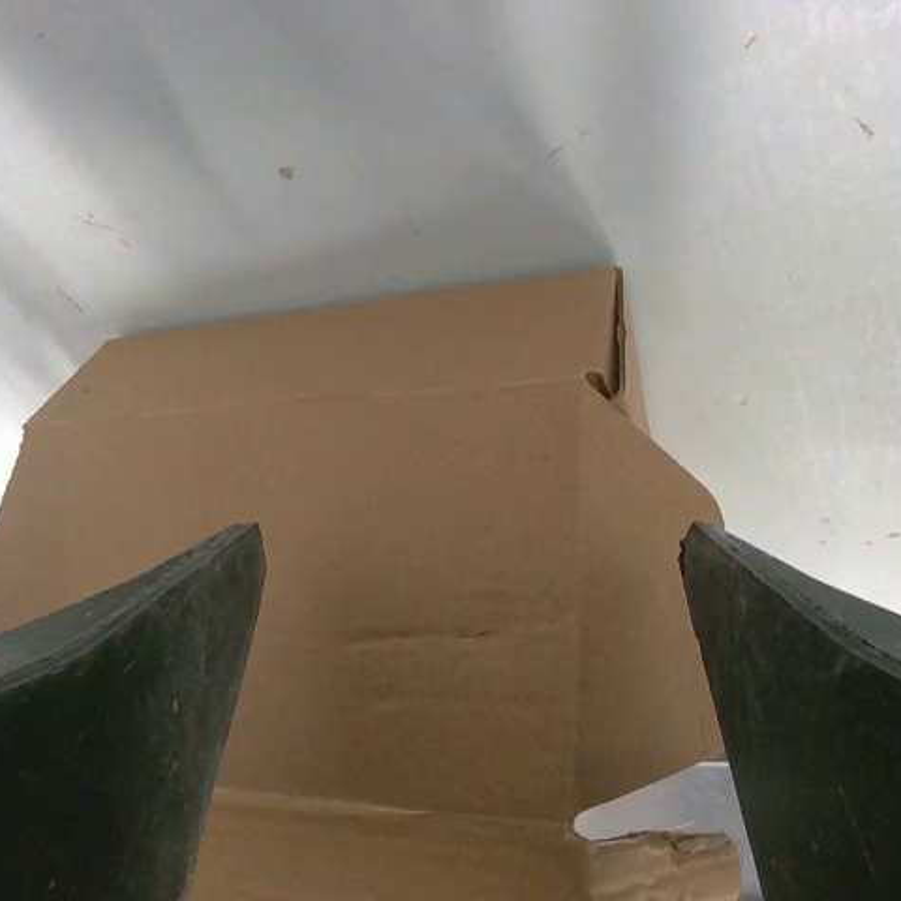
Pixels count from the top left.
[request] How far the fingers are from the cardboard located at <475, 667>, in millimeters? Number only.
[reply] 27
